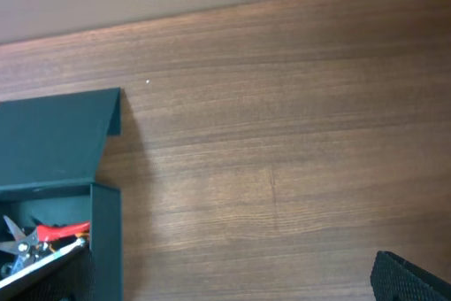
> Is the gripper's right side, from the camera's view, the side facing the lid?
no
> Suppose the arm on whichever side of the frame is closer handles the lid. Is that the left-side arm?
yes
